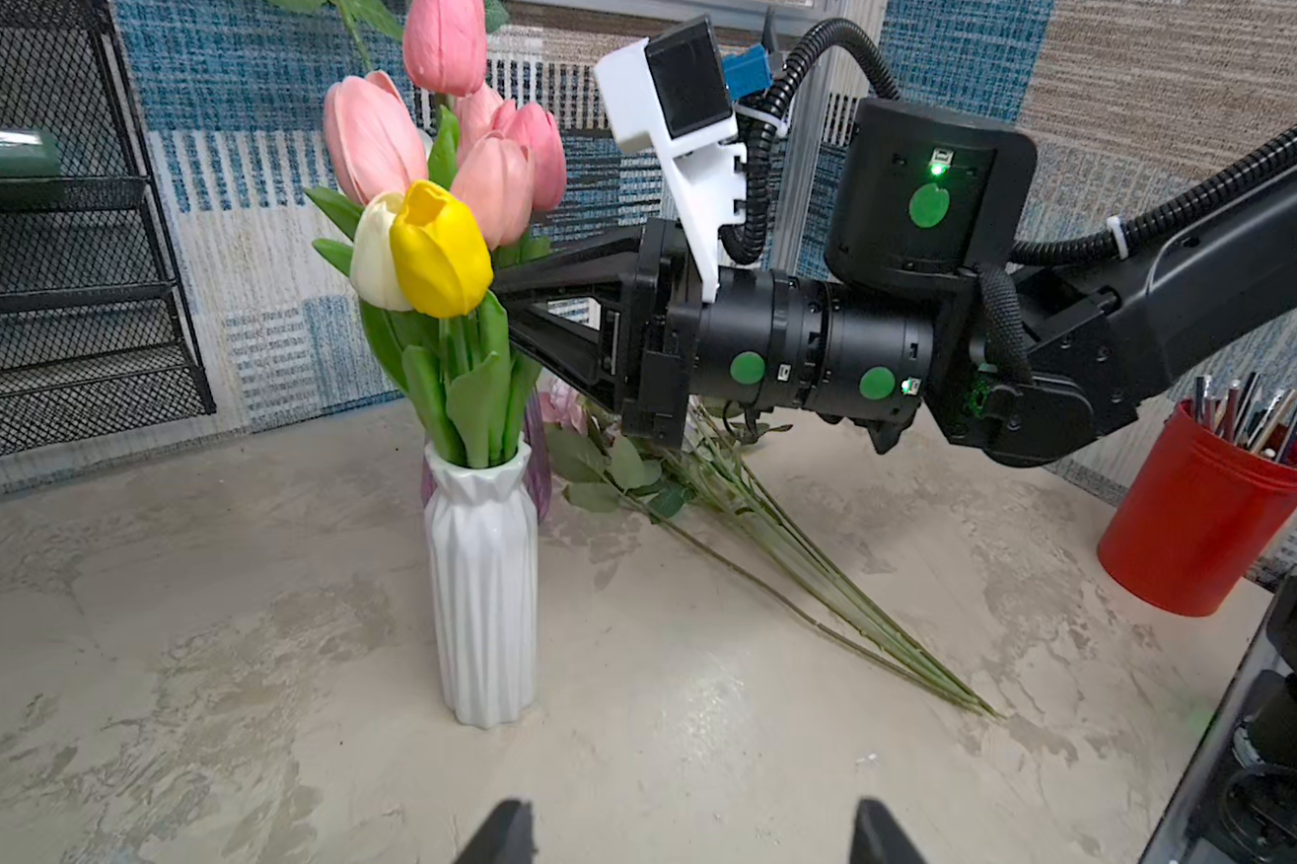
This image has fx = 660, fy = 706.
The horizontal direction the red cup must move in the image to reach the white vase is left.
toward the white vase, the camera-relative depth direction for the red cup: closer
